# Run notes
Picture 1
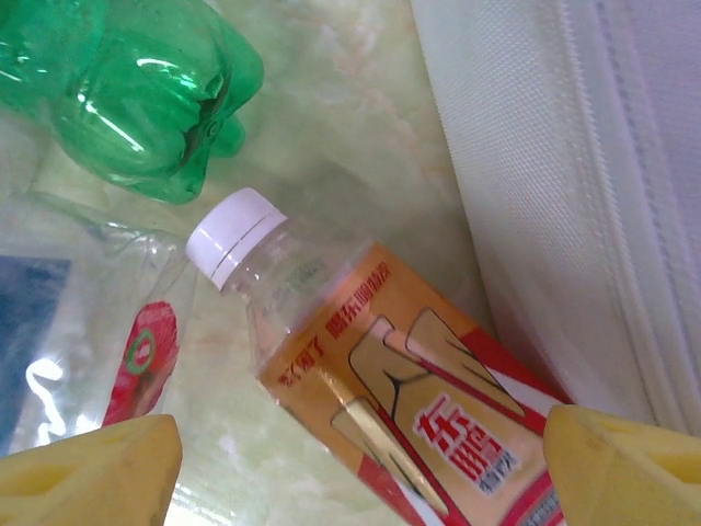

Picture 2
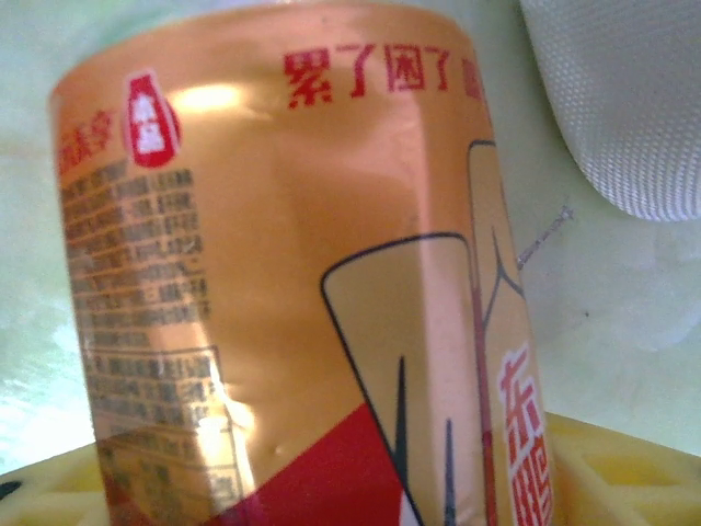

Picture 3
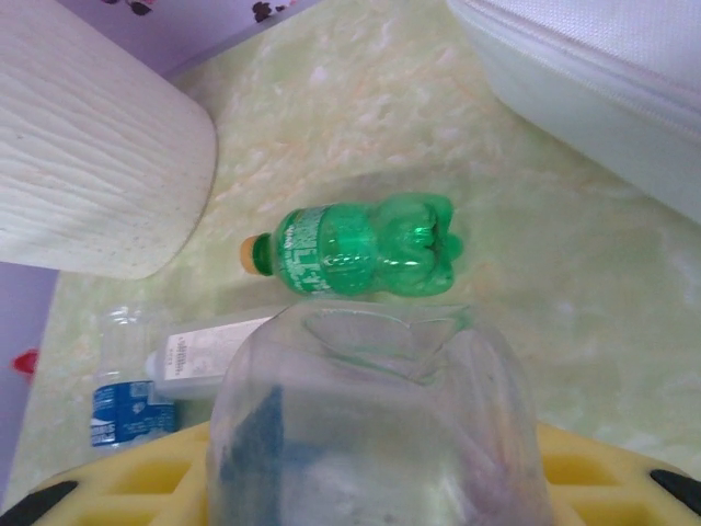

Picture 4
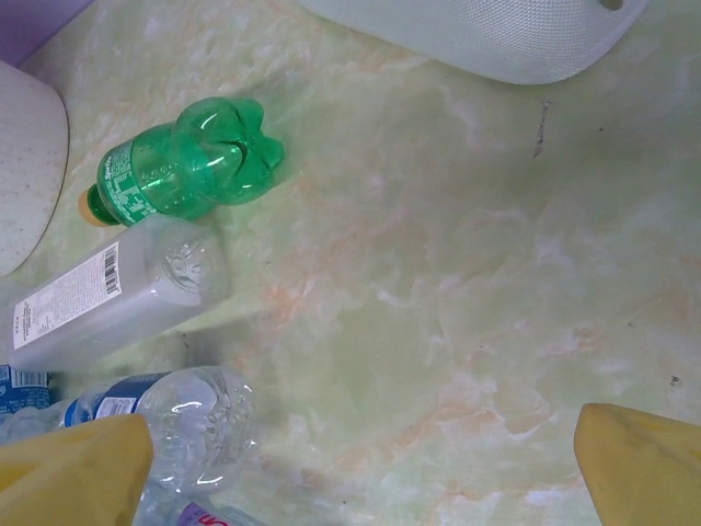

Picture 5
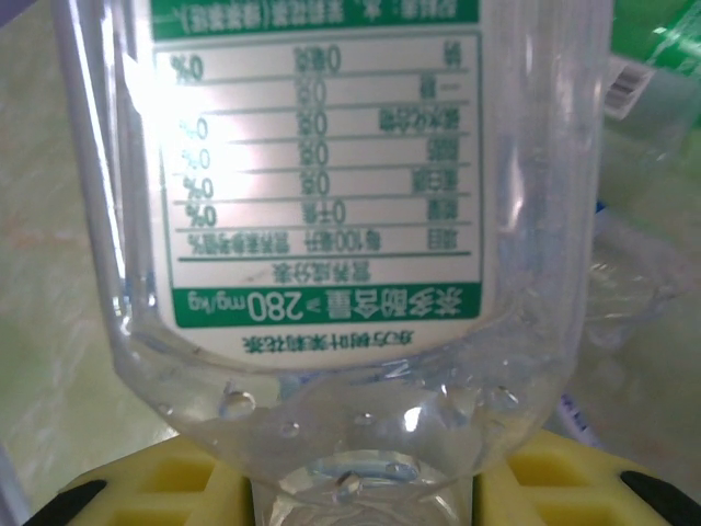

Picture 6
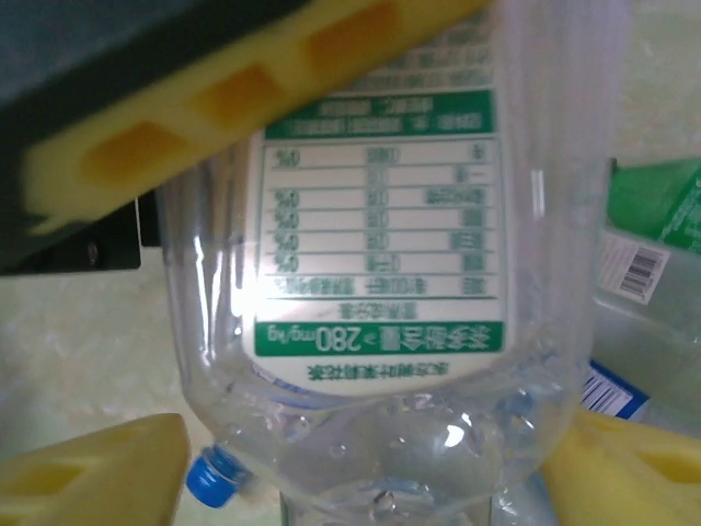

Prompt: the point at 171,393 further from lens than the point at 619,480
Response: yes

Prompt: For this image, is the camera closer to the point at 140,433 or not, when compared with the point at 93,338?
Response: yes

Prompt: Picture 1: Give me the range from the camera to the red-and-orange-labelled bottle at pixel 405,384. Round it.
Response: I'd say 11 cm.

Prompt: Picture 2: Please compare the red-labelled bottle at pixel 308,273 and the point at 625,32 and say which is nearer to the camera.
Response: The red-labelled bottle at pixel 308,273 sits closer.

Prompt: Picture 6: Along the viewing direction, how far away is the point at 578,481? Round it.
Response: Estimated at 8 cm.

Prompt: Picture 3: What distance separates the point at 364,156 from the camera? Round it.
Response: The point at 364,156 sits about 33 cm away.

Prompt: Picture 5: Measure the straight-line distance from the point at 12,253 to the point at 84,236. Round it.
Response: Close to 6 cm.

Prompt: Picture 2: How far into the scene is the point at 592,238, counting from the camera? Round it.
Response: It's roughly 11 cm from the lens.

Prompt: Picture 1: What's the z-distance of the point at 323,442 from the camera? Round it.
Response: Roughly 12 cm.

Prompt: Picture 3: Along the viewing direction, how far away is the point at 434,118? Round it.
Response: The camera is 30 cm from the point at 434,118.

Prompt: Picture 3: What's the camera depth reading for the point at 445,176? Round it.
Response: Its depth is about 29 cm.

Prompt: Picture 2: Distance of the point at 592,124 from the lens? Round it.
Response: Maybe 9 cm.

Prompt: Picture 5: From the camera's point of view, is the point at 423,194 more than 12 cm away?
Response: no

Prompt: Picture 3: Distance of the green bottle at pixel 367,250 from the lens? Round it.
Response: 24 cm.

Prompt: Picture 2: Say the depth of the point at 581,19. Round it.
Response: Around 8 cm.

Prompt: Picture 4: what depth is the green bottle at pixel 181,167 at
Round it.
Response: 24 cm or so.

